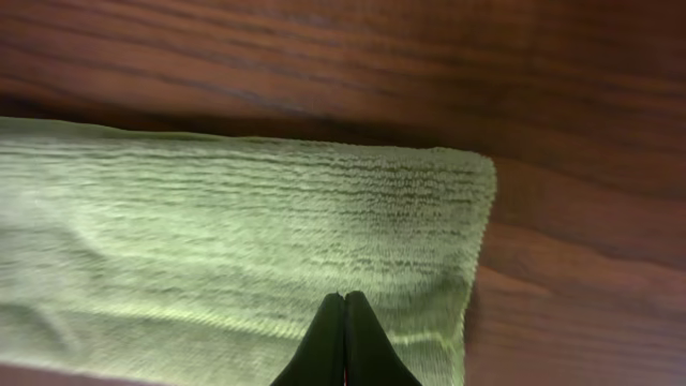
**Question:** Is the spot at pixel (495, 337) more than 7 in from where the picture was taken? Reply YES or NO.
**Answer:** NO

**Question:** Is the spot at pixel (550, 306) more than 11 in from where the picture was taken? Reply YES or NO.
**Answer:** NO

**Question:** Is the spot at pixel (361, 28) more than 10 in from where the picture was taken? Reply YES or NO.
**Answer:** NO

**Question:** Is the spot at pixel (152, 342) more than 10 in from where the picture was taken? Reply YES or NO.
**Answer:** NO

